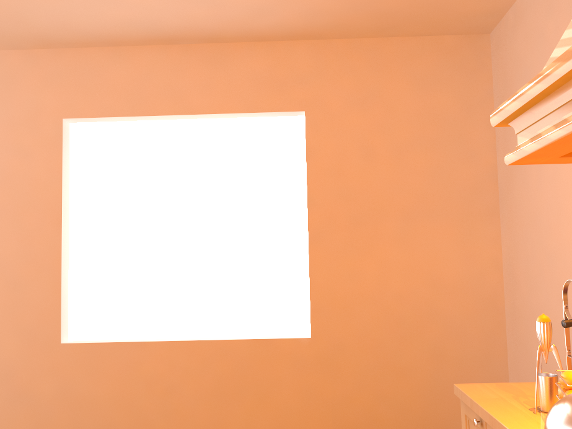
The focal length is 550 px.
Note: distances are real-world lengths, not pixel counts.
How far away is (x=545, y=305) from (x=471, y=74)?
4.81ft

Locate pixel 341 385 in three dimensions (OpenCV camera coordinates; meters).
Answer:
(0.32, 1.00, 3.19)

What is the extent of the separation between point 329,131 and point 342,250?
73 cm

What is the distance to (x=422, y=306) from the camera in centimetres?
321

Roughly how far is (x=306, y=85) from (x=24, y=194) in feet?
6.03

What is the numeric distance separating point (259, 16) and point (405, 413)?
7.88 feet

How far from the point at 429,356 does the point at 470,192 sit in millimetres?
1000

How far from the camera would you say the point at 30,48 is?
11.3 ft

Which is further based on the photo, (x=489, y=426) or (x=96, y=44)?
(x=96, y=44)

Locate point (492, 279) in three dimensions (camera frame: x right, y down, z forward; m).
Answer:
(1.22, 0.38, 3.21)

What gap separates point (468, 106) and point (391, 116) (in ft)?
1.53

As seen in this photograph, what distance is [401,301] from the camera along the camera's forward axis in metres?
3.22

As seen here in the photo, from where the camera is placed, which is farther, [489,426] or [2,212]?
[2,212]

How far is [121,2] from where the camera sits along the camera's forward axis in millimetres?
2870

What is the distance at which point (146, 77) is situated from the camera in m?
3.40

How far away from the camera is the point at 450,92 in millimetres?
3317

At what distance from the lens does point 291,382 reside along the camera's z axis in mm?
3202

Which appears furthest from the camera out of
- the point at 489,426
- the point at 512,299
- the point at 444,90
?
the point at 444,90

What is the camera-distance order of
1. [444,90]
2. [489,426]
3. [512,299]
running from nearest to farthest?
[489,426] → [512,299] → [444,90]

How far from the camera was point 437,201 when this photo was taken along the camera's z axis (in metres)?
3.26

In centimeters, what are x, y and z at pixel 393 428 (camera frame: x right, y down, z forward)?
(62, 124, 315)

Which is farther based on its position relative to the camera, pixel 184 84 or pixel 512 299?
pixel 184 84

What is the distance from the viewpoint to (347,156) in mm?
3309
